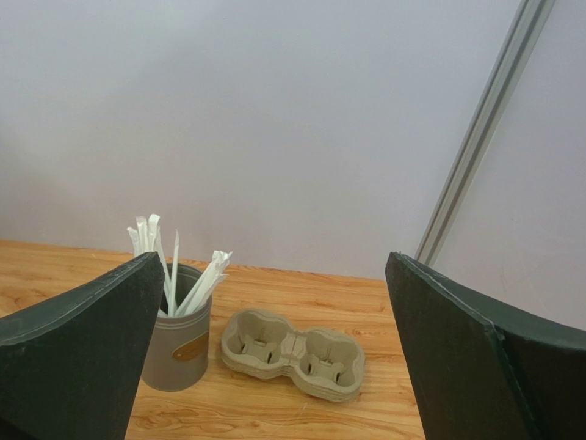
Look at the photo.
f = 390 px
**From where this photo was taken, how far away is point (543,422)? [centimetres]**
Around 6.7 centimeters.

**depth from camera for point (292,172)
[centimetres]**
I'd say 70.4 centimeters.

**Which lies at the greater depth: point (4,368) or point (22,247)?**
Point (22,247), it's more distant.

